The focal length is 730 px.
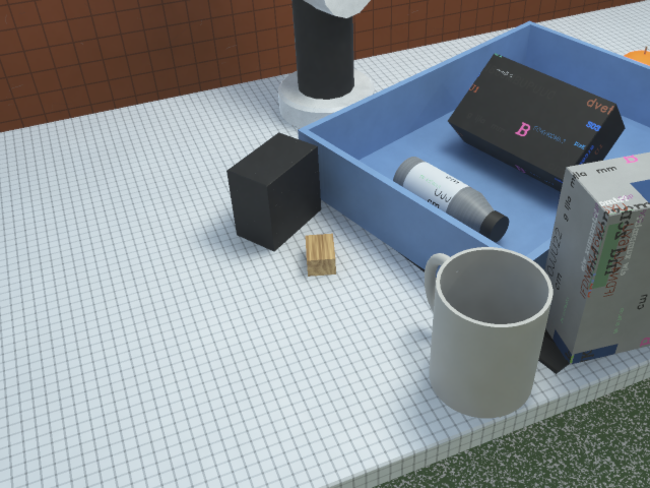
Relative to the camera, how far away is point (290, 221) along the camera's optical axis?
0.76 m

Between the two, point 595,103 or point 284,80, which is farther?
point 284,80

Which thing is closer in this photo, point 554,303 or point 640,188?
point 640,188

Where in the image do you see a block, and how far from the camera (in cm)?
(320, 254), 71.4 cm

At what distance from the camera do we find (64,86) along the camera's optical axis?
3.595 ft

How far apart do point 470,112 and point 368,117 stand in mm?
117

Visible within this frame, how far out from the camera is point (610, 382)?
24.25 inches

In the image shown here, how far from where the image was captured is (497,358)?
0.54 m

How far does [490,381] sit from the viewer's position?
0.55 meters

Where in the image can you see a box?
[535,121]

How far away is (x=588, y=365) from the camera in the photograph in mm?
620

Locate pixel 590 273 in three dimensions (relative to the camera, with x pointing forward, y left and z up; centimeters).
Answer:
(55.2, -20.4, -2.3)

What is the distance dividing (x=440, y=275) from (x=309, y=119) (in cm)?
40.7

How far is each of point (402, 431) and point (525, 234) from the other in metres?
0.27

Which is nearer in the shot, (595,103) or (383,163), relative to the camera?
(595,103)

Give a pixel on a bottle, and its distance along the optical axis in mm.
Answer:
[451, 197], 731 mm

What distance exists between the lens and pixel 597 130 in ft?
2.43

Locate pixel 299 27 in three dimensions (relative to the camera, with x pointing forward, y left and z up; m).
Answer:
(0.870, 0.030, 0.256)

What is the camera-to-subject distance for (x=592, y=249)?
542mm

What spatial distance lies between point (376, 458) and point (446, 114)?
512mm
